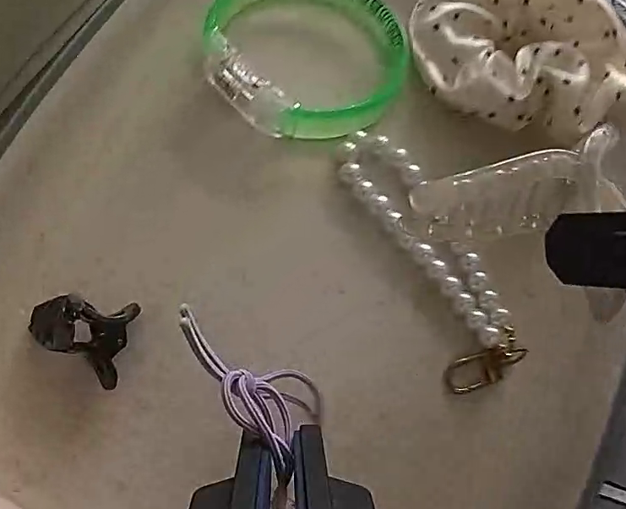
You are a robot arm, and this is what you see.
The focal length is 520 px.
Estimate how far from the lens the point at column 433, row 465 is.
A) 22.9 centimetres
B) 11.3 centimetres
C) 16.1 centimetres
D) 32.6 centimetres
C) 16.1 centimetres

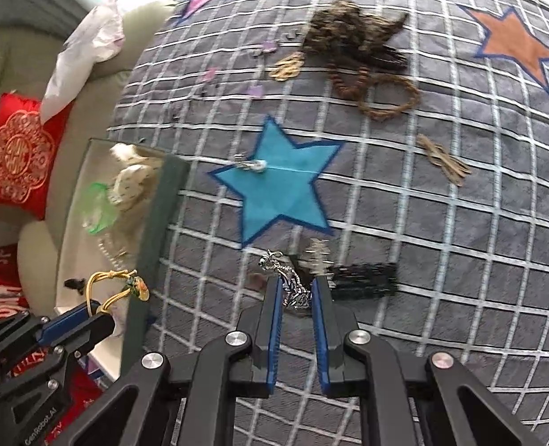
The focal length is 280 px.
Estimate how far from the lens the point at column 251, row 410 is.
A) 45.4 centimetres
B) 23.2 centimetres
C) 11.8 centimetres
B) 23.2 centimetres

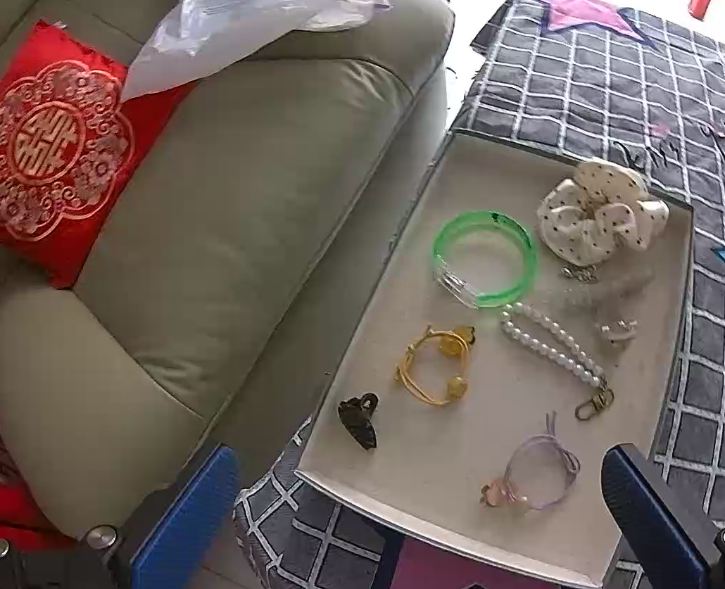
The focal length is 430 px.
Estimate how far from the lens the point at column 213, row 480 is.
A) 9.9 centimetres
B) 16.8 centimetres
A) 9.9 centimetres

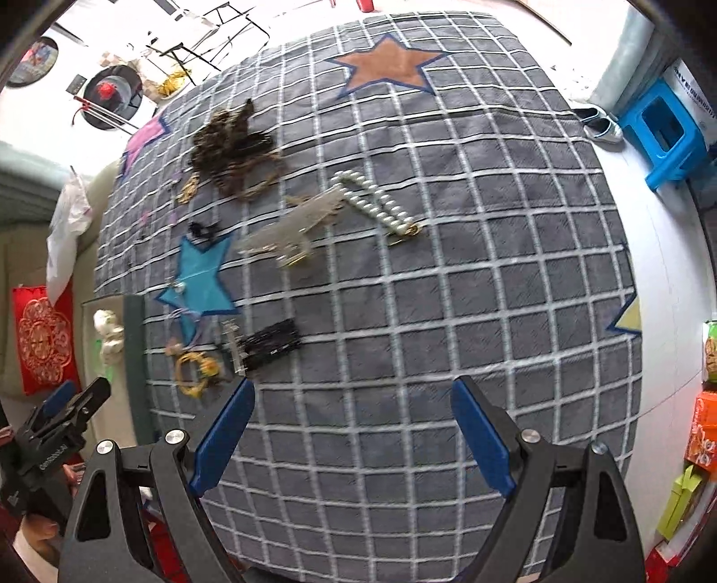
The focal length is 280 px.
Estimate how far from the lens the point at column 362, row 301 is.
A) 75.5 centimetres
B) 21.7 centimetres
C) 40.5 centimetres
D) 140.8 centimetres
B) 21.7 centimetres

